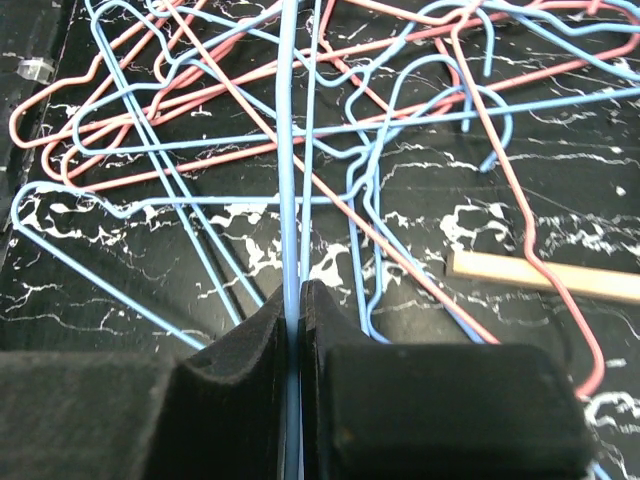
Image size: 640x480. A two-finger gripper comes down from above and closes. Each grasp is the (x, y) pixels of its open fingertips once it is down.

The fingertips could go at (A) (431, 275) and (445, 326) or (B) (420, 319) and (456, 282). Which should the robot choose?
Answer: B

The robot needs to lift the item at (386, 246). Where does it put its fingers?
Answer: [[371, 293], [419, 229]]

